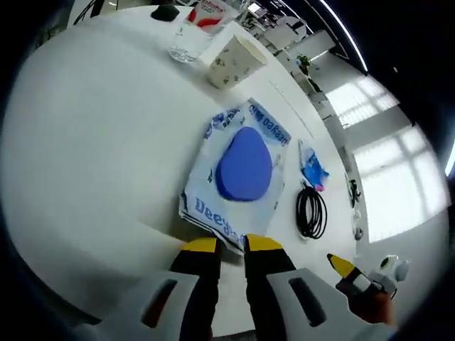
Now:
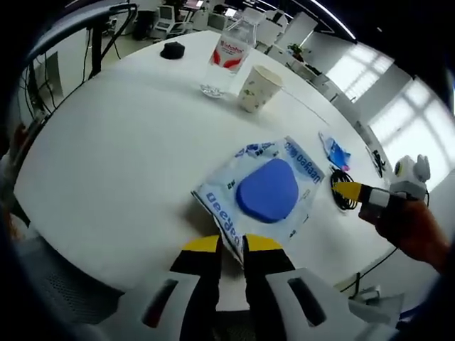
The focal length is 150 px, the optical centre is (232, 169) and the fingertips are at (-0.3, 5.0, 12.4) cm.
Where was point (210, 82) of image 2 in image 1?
[180, 44]
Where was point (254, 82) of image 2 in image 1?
[229, 50]
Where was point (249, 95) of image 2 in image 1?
[219, 65]
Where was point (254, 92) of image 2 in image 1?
[226, 62]
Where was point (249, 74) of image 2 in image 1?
[228, 43]
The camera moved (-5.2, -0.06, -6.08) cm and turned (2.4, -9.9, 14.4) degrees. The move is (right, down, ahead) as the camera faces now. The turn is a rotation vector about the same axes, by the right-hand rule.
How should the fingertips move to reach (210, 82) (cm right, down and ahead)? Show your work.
Match in image 1: (180, 44)
Lens distortion: too large to triangulate
Estimated depth ≈ 22.8 cm
Right of the camera ≈ -3.9 cm
Down from the camera ≈ -15.1 cm
From the fingertips = (right, down, depth) - fingertips = (-3.9, -15.1, 22.8) - (-0.3, 5.0, 12.4) = (-3.6, -20.1, 10.4) cm
Between the fingers? no
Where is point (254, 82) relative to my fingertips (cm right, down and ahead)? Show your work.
Match in image 1: (229, 50)
Lens distortion: too large to triangulate
Estimated depth ≈ 22.2 cm
Right of the camera ≈ 3.7 cm
Down from the camera ≈ -14.7 cm
From the fingertips = (right, down, depth) - fingertips = (3.7, -14.7, 22.2) - (-0.3, 5.0, 12.4) = (4.0, -19.7, 9.8) cm
Between the fingers? no
